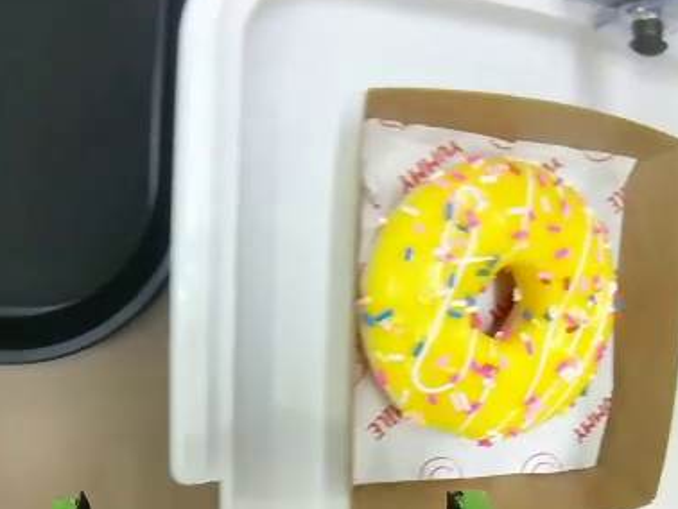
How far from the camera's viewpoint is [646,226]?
0.23 metres

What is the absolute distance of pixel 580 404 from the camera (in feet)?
0.78

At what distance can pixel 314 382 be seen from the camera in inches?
8.39

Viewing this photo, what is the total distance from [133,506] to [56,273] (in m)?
0.09

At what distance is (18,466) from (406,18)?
20.4 centimetres

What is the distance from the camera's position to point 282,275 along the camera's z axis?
20.9cm

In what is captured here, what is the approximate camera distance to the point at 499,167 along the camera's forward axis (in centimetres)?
19.8

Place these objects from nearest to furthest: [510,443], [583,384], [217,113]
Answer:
1. [217,113]
2. [583,384]
3. [510,443]

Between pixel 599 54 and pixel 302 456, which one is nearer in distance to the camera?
pixel 302 456

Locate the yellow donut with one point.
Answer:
(490,300)

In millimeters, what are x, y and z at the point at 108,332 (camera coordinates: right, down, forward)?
(-71, 24, 191)

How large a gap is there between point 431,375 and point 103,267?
0.359 feet

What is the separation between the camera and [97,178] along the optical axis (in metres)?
0.20

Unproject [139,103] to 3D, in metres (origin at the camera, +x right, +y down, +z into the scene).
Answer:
(-0.065, -0.051, 0.203)

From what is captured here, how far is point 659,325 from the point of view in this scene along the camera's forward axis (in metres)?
0.23

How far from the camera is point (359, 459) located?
0.22 meters

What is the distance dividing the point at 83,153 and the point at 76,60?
0.03 metres

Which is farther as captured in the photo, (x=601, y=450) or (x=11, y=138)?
(x=601, y=450)
